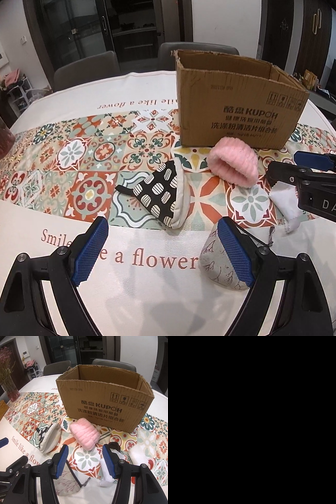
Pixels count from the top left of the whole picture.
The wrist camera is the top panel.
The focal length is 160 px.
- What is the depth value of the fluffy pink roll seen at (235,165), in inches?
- It's about 8.4 in away.
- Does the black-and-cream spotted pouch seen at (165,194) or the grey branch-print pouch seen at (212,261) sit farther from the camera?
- The black-and-cream spotted pouch, it's more distant.
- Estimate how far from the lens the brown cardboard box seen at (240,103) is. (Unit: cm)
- 21.0 cm from the camera.
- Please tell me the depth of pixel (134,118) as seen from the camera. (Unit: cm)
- Roughly 37.1 cm.
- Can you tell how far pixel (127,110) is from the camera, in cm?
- It's roughly 39.5 cm from the lens.
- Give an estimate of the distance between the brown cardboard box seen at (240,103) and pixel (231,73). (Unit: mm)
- Straight line: 53 mm.
